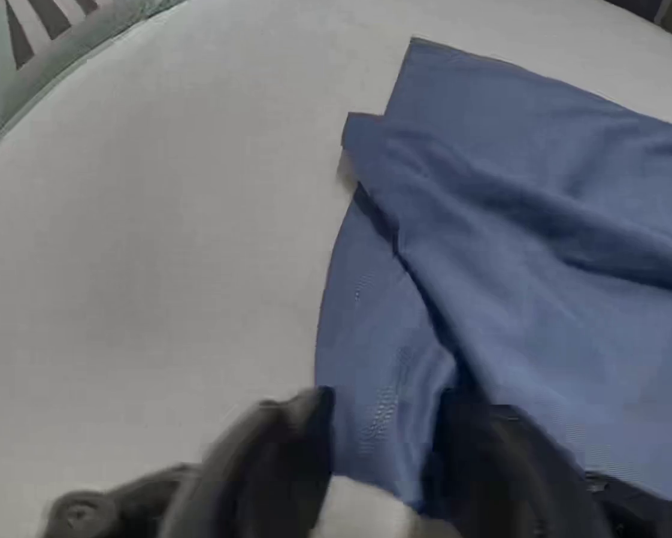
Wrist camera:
### Is pixel column 224, row 14 nearer than 5 in to the camera or not?
no

### Is pixel column 484, row 33 nearer than 5 in to the camera or not?
no

### Is pixel column 262, row 251 nearer than 3 in to the camera or not?
no

### Is pixel column 253, row 255 nearer than 8 in to the camera or not?
yes

### Is pixel column 350, row 168 nearer than 4 in to the camera or not?
no

### Is pixel column 217, row 153 nearer than 3 in to the camera or not?
no

### Tell me how far into the scene pixel column 177, row 311 sits, measured from the camera. I need it in inches.
5.3 in

